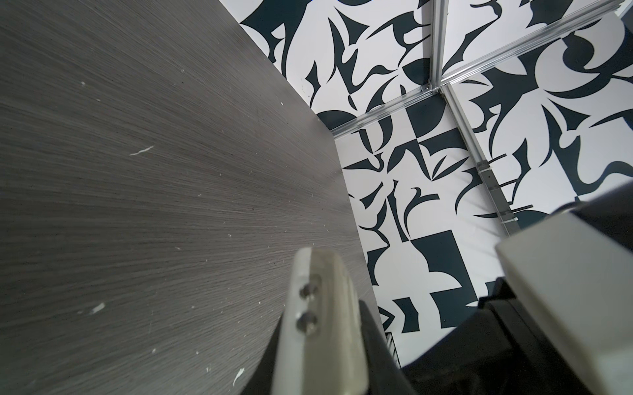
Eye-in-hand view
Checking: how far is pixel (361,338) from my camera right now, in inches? 2.7 inches
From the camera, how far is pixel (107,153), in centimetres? 17.0 centimetres
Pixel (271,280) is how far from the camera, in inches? 11.6 inches
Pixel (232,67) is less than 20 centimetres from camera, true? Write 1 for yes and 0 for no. 0
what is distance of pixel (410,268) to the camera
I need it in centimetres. 75.5 centimetres
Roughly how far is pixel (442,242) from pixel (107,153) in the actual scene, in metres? 0.814 metres
